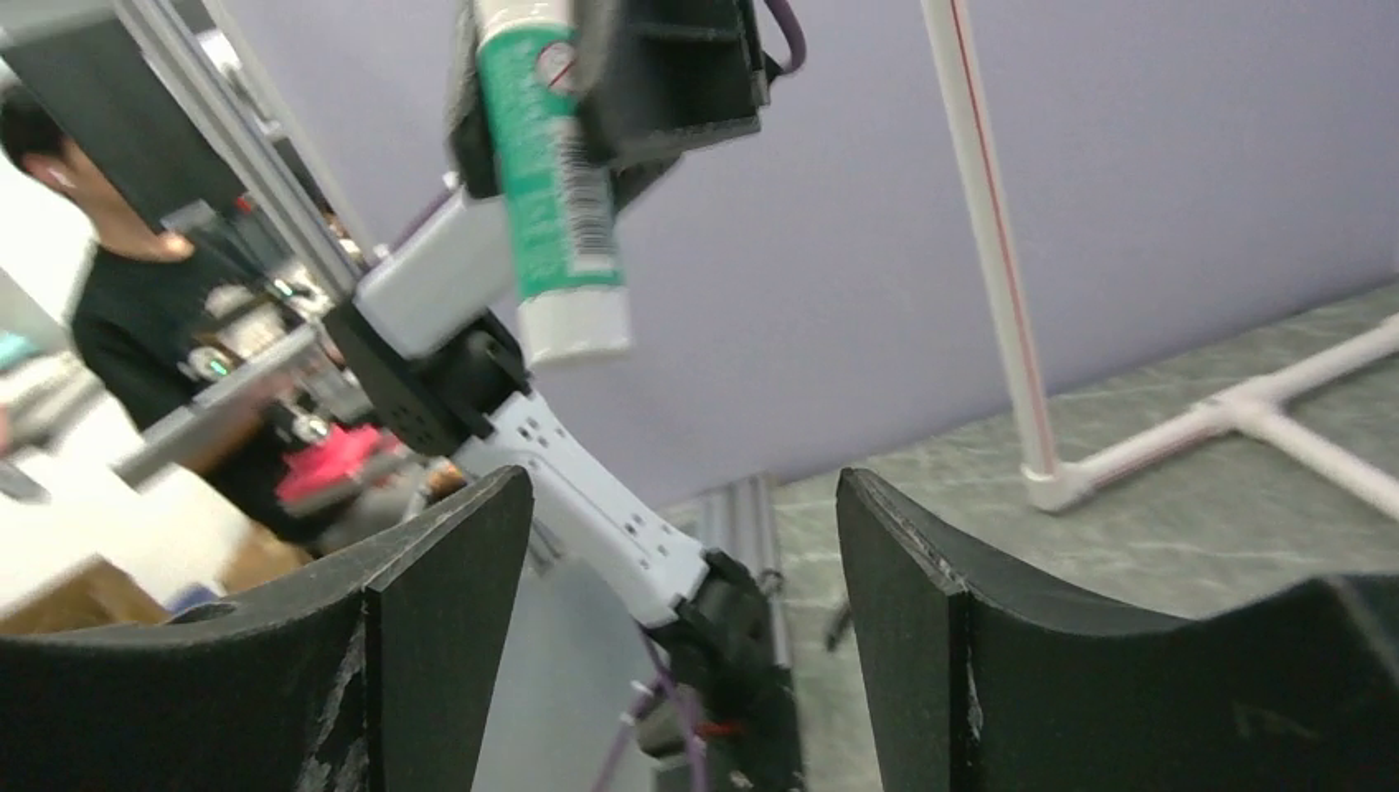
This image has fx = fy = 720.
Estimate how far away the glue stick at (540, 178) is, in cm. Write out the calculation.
Actual size ≈ 1.9 cm
Opposite edges: (500, 185), (604, 168)
Size in the image = √((604 − 500)² + (185 − 168)²) = 105 px
Distance = focal length × actual size ÷ size in the image = 720 × 1.9 ÷ 105 = 13.0 cm
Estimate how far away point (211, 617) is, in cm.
7.5
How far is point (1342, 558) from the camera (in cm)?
52.1
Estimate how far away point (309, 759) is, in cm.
6.9
